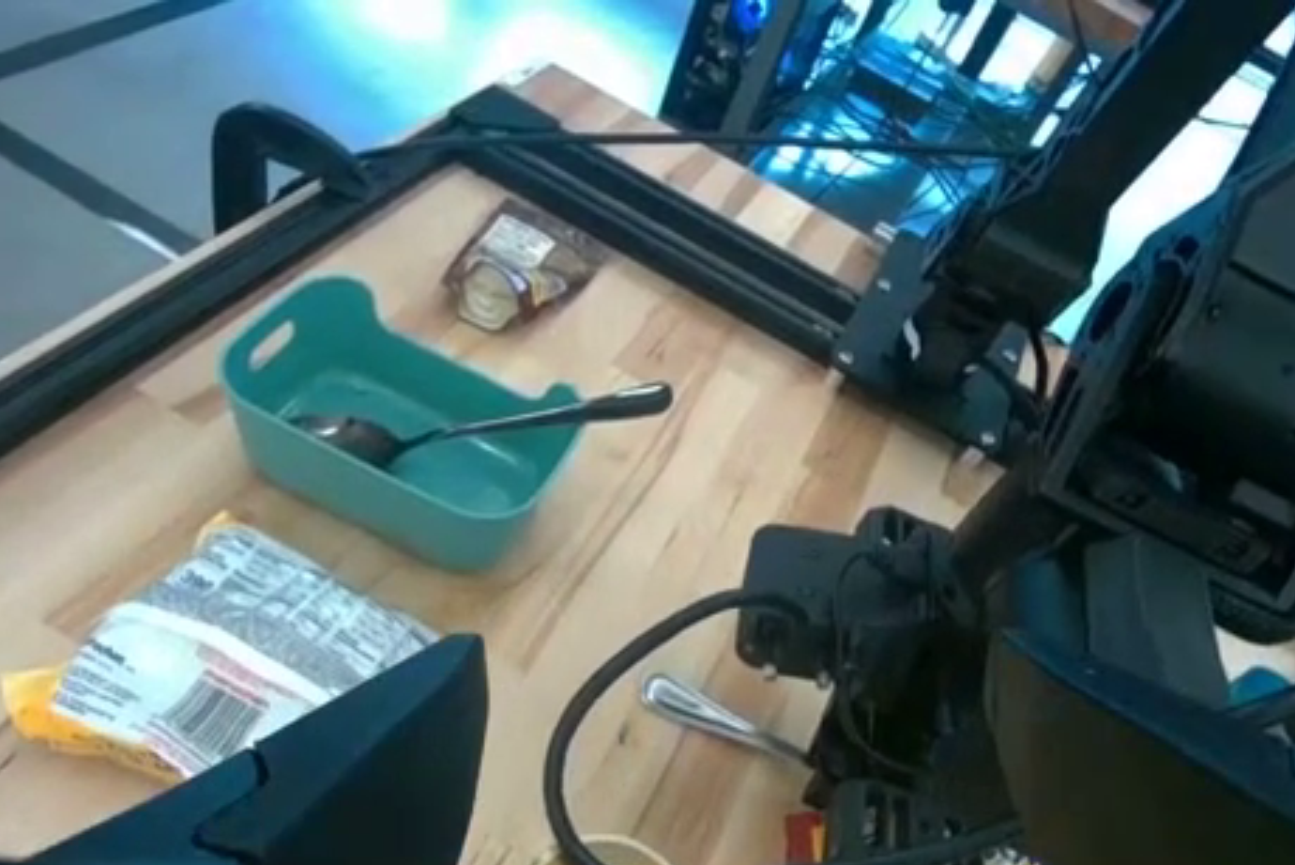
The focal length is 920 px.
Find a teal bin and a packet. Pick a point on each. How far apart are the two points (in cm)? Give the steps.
Teal bin: at (316, 362), depth ≈ 46.7 cm
Packet: at (243, 643), depth ≈ 33.5 cm
Difference across the image ≈ 12.8 cm
Depth difference = 46.7 − 33.5 = 13.2 cm
Straight-line distance = √(difference across the image² + depth difference²) = √(12.8² + 13.2²) = 18.4 cm
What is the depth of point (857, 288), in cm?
69.6
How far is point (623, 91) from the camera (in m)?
2.539
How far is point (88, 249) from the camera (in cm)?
161.3
